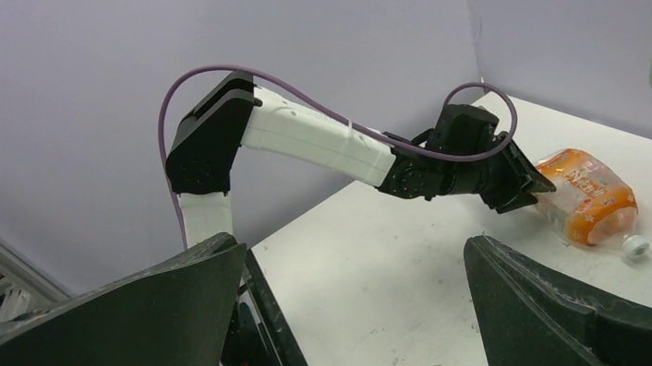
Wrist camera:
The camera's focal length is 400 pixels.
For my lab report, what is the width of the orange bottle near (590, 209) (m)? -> 0.114 meters
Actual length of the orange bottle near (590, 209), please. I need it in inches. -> 7.6 inches
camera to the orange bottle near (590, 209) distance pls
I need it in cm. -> 55.8 centimeters
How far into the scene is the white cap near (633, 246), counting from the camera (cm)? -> 55.5 centimeters
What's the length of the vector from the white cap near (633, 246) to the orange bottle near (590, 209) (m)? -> 0.079 meters
